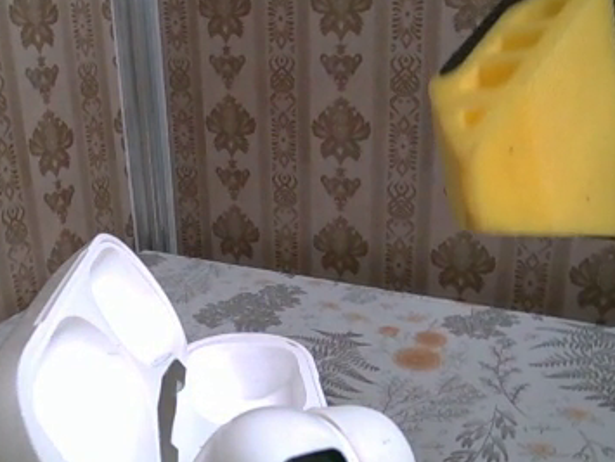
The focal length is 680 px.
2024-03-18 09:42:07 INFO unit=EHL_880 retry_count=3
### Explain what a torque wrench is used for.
A torque wrench is used to tighten a bolt or nut to a specific torque.

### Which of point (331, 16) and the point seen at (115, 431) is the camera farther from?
Point (331, 16).

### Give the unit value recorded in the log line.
The unit value in the log line is EHL_880.

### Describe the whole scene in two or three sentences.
Rounded white plastic parts fill the lower left of the view, above a surface covered with a pale cloth printed with leaves and flowers. A yellow object with slots and a dark edge juts in from the upper right. Behind them is a wall with striped, ornamental brown and beige wallpaper.

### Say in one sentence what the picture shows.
The picture shows white plastic parts and a yellow object in front of a surface with a botanical-print cover and a patterned wall.

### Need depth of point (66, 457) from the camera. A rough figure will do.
0.06 metres.

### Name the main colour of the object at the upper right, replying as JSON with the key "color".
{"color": "yellow"}

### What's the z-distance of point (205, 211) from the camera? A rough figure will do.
0.87 metres.

